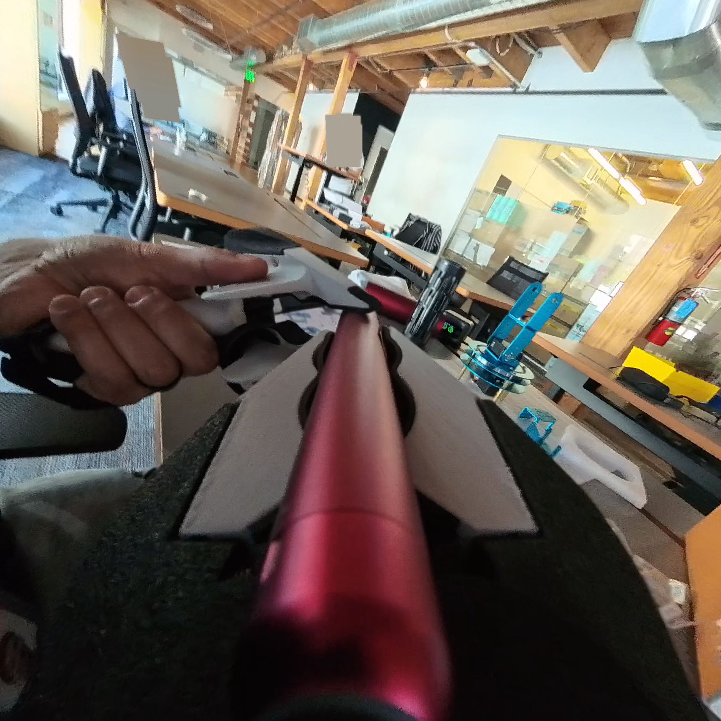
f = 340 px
Input: Estimate the camera's range to the black ribbed cylinder at (433, 300). (Unit: mm) Return JSON.
Output: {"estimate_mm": 638}
Input: What's the range from the camera to the grey worktop at (663, 546) (mm)? Return JSON.
Output: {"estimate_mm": 422}
Input: Tell me how much more distant the point at (667, 304) is than the white foam tray at (600, 471). (Unit: mm) Return JSON.
Output: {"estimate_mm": 1707}
